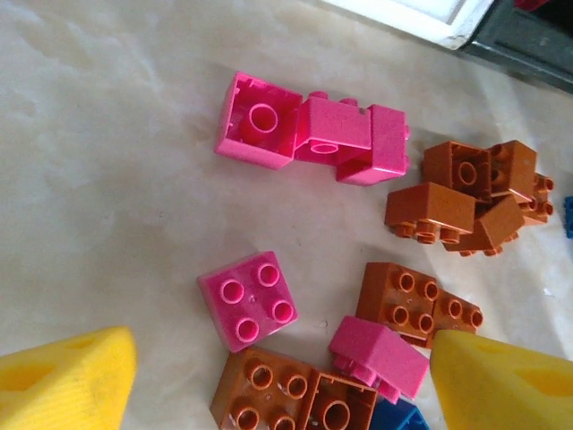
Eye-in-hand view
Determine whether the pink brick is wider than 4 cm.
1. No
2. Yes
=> 1. No
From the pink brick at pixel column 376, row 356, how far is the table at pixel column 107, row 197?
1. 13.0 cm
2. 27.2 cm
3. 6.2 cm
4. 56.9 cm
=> 1. 13.0 cm
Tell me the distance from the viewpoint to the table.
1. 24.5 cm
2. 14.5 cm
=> 2. 14.5 cm
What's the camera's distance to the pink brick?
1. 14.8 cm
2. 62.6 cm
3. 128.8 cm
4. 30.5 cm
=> 1. 14.8 cm
